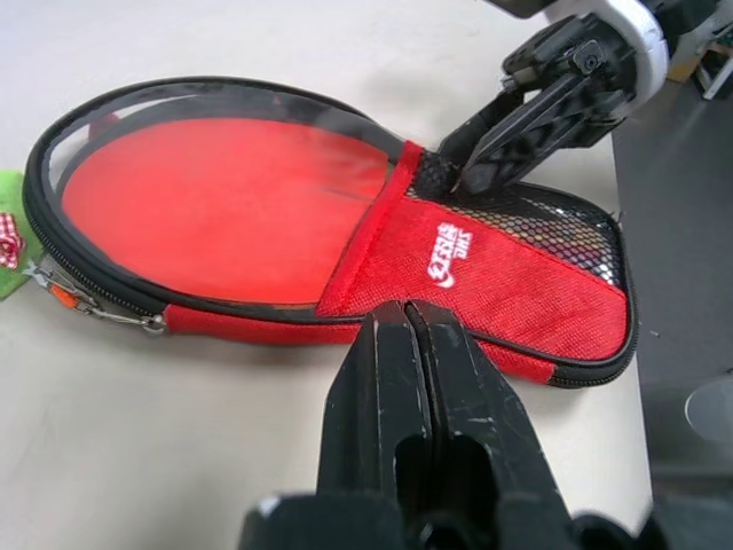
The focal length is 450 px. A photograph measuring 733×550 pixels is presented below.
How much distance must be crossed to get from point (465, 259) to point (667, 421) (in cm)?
30.7

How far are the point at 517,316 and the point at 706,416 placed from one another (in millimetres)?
294

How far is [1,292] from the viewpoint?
0.18 meters

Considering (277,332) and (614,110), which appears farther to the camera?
(614,110)

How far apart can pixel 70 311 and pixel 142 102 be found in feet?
0.39

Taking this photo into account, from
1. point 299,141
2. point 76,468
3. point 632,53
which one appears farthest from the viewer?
point 299,141

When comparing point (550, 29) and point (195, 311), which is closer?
point (195, 311)

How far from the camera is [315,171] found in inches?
9.07

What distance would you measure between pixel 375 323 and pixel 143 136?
0.650 ft

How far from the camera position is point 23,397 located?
157 millimetres

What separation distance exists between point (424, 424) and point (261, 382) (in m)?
0.12

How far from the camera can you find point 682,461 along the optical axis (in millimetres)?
357

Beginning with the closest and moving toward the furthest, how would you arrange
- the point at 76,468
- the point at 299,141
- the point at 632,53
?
the point at 76,468
the point at 632,53
the point at 299,141

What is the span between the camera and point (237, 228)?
195 mm

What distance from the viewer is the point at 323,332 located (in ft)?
0.54

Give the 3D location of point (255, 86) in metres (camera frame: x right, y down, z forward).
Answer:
(-0.063, -0.110, 0.257)

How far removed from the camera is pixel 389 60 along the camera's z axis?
14.94 inches

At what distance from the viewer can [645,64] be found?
0.20 m

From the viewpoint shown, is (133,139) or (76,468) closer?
(76,468)

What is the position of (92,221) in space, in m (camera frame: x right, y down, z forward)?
(-0.111, -0.023, 0.180)

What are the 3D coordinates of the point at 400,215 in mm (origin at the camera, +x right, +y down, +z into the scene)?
(15, -28, 204)

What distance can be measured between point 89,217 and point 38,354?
0.06 m

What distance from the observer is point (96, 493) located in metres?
0.14
